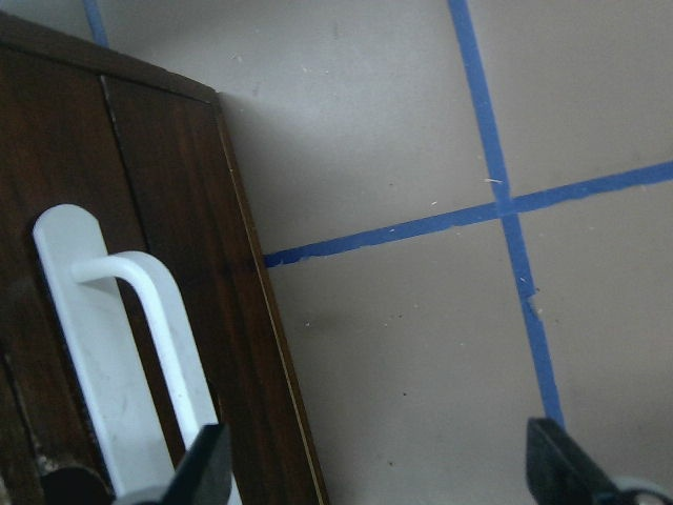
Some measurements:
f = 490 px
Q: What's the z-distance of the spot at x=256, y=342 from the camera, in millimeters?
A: 298 mm
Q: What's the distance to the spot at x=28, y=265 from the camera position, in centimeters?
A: 16.1 cm
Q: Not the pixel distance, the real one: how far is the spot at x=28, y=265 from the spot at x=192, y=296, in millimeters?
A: 91 mm
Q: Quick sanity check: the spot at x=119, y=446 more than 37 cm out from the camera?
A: no
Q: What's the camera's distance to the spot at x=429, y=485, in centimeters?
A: 32.6 cm
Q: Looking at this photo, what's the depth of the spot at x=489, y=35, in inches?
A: 11.0 in
